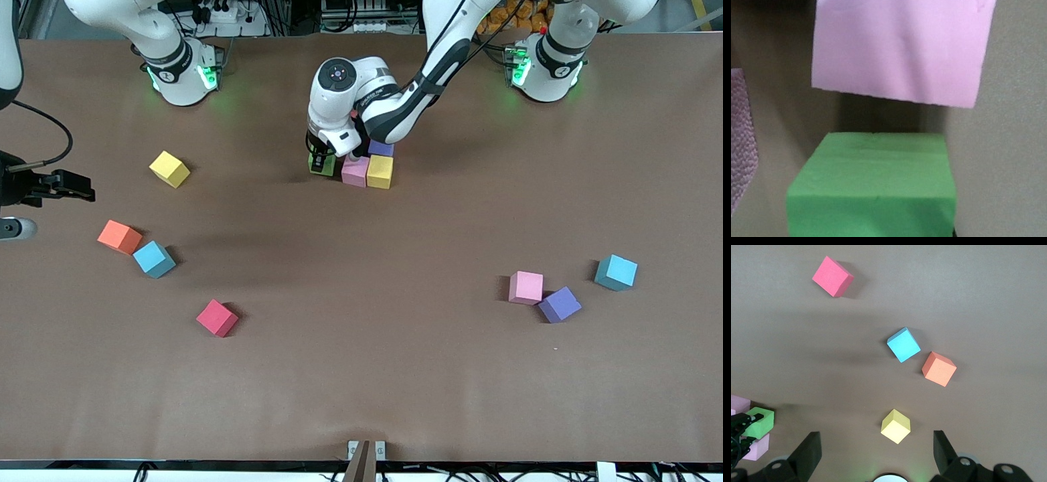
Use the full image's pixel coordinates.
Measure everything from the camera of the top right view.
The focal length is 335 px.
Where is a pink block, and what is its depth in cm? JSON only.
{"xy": [909, 7], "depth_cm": 10.8}
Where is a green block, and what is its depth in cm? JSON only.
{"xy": [870, 212], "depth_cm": 11.2}
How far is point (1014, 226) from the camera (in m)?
0.206
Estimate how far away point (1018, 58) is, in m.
0.169
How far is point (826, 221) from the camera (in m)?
0.114
